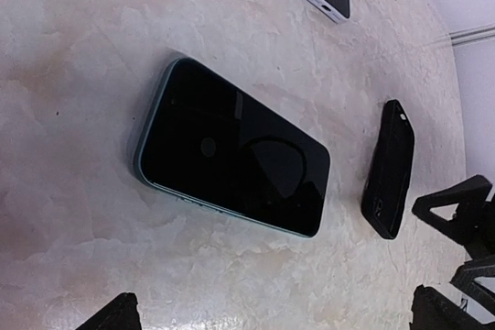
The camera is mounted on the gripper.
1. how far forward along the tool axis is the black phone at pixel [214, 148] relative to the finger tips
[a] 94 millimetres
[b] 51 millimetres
[a] 94 millimetres
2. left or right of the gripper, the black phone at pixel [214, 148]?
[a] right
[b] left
[b] left
